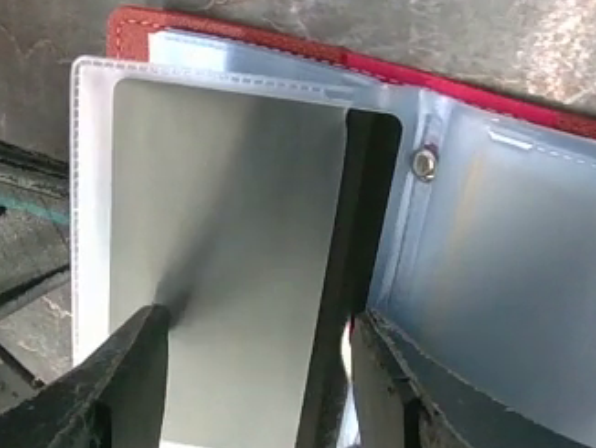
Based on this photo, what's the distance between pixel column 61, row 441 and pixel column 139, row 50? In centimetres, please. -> They're about 11.4 centimetres apart.
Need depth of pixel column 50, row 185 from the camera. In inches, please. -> Its depth is about 6.5 inches.
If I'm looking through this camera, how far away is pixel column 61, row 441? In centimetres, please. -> Roughly 8.0 centimetres.
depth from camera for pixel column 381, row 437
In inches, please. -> Its depth is about 4.2 inches.
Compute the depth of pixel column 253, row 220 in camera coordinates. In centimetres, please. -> That's 14.3 centimetres.
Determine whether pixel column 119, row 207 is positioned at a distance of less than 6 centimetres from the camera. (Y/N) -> N.
